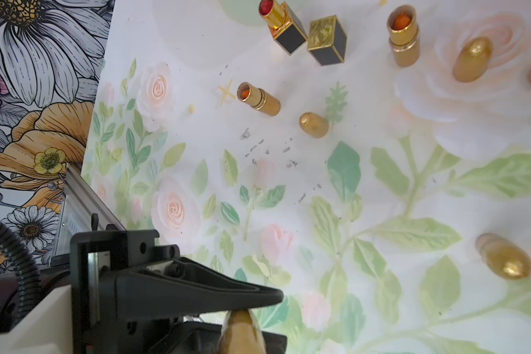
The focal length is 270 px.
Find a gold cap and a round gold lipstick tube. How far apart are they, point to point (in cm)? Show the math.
Gold cap: pixel (471, 65), depth ≈ 18.2 cm
Round gold lipstick tube: pixel (260, 100), depth ≈ 26.4 cm
Difference across the image ≈ 13.9 cm
Depth difference = 26.4 - 18.2 = 8.2 cm
Total distance = sqrt(difference across the image^2 + depth difference^2) = sqrt(13.9^2 + 8.2^2) = 16.1 cm
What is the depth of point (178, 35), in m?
0.38
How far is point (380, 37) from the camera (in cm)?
23.6
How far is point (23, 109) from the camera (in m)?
0.50
